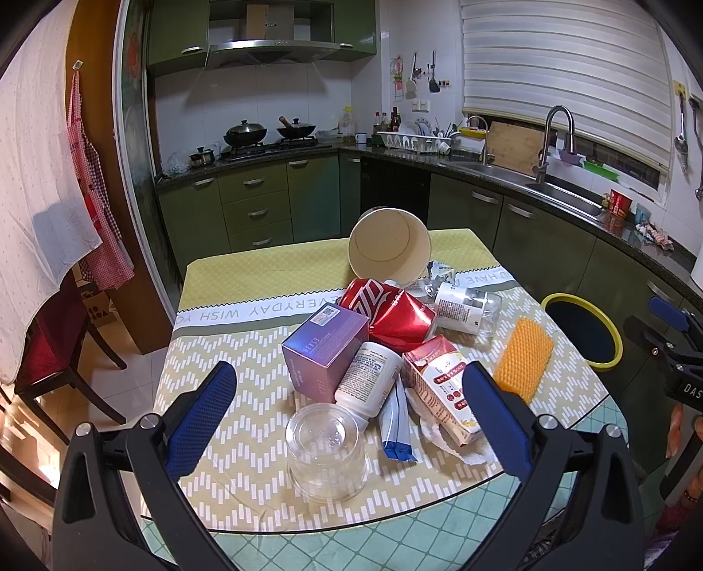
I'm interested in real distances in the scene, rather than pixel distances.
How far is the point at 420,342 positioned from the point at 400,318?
0.04 m

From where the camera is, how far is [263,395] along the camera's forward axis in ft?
0.92

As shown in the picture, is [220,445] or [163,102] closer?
[220,445]

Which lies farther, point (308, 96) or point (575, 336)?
point (308, 96)

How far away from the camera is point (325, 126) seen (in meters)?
2.17

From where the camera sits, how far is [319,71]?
184.4 cm

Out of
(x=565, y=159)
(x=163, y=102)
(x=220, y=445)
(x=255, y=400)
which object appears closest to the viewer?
(x=220, y=445)

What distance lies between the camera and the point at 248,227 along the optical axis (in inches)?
69.29

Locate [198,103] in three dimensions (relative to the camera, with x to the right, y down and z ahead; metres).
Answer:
(-1.172, -1.410, 1.507)

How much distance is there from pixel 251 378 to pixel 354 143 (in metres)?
2.22

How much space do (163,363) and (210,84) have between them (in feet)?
6.56

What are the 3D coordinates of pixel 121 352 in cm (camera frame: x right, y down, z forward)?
(-138.1, 39.6, 116.8)

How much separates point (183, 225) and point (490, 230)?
1.76 m

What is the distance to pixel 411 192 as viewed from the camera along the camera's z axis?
1357 mm

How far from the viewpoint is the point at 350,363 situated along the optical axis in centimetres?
26.0

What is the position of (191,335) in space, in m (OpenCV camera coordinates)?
(-0.242, 0.074, 0.357)

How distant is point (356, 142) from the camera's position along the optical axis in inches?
83.91

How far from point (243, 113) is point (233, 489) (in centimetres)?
233.5

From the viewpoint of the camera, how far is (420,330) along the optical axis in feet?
0.96

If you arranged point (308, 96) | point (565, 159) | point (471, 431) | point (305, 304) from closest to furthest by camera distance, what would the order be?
point (471, 431) → point (305, 304) → point (565, 159) → point (308, 96)

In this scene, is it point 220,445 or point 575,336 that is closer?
point 220,445

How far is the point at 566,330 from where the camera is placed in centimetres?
47.2

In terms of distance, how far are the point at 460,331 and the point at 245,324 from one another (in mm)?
307
